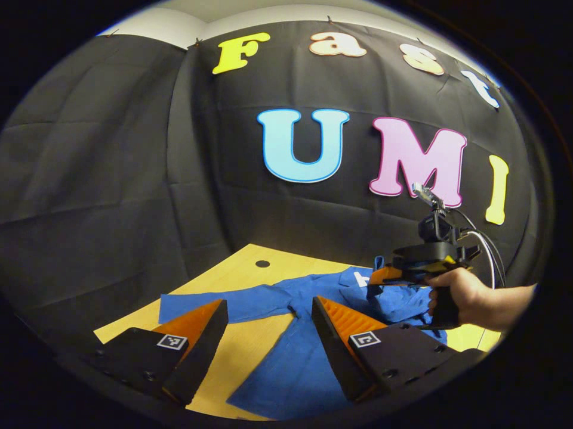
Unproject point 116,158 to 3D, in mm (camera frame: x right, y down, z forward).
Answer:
(-712, -281, 530)

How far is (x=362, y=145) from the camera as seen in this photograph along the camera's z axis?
590 mm

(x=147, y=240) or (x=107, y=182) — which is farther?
(x=147, y=240)

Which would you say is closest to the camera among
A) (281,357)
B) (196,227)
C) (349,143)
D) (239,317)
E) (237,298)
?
(281,357)

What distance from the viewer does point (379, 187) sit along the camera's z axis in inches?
24.28

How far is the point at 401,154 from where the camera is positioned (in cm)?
55.0

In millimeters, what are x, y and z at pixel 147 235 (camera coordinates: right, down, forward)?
(-640, 107, 705)

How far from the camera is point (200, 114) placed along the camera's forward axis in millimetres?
686

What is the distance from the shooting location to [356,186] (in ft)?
2.121

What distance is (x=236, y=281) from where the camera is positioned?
0.592 m

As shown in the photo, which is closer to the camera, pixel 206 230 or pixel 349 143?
pixel 349 143

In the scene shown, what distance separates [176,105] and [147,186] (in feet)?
1.539

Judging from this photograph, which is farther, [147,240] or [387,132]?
[147,240]

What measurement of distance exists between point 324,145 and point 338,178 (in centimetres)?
14.1

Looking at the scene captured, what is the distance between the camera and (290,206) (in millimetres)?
741

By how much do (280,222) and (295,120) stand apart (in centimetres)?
46.3

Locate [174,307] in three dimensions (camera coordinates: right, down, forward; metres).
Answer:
(-0.299, 0.291, 0.396)

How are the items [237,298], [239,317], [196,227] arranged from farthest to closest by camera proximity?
[196,227] > [237,298] > [239,317]

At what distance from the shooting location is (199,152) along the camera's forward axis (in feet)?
2.470

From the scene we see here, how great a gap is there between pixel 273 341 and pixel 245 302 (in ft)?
0.520

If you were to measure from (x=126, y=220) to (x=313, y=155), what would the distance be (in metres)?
0.837

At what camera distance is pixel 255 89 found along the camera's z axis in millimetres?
598

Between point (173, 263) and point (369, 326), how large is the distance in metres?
0.989
